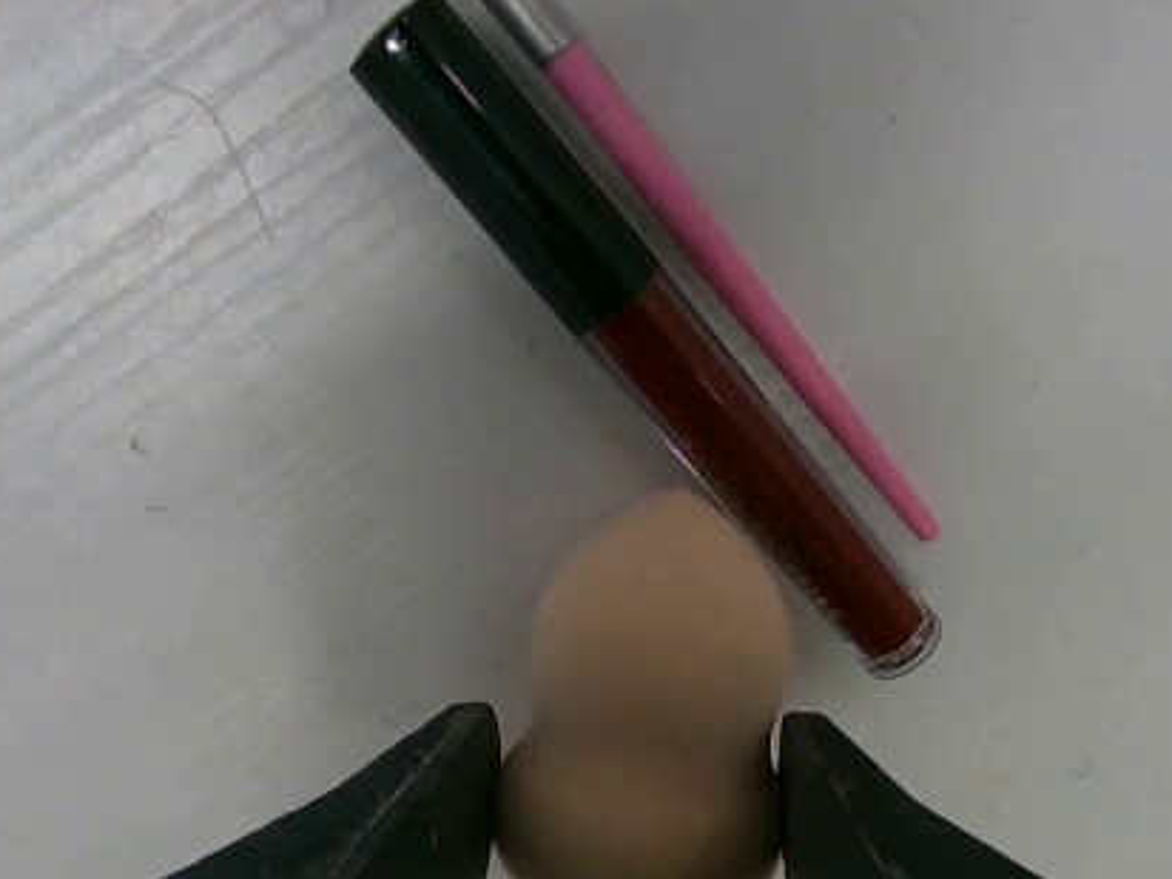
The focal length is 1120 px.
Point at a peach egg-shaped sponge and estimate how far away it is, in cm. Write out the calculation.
Pixel: (638, 829)
Edge pixels: (535, 706), (773, 721)
Apparent span = sqrt((773 - 535)^2 + (721 - 706)^2) = 238 px
Actual span ≈ 2.9 cm
Distance from the camera = focal length * actual span / apparent span = 1120 * 2.9 / 238 = 13.6 cm
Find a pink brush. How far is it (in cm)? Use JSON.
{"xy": [516, 1], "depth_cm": 12.3}
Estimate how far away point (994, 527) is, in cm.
16.1
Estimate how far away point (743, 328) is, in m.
0.143
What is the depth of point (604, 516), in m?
0.150
